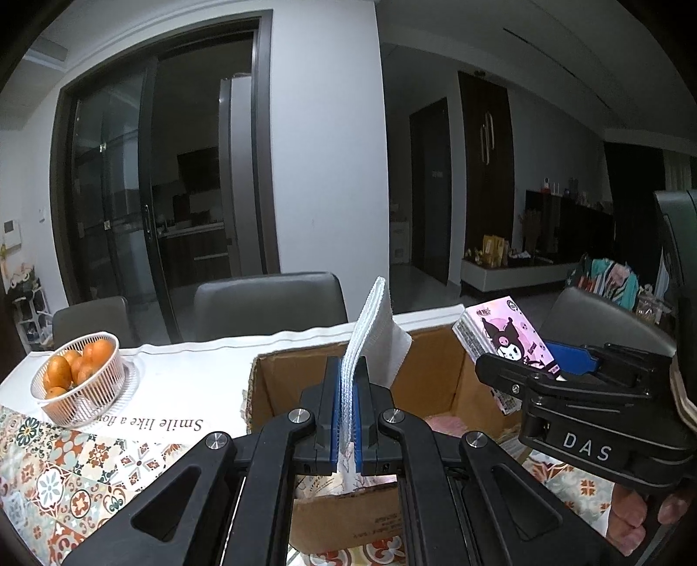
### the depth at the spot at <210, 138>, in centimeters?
261.4 cm.

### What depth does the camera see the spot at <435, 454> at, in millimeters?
60 mm.

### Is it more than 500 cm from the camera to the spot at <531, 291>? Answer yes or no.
No.

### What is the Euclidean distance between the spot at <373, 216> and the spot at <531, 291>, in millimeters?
2142 mm.

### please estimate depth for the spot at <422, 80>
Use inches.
88.5 in.

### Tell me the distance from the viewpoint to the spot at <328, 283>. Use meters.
0.616 m.

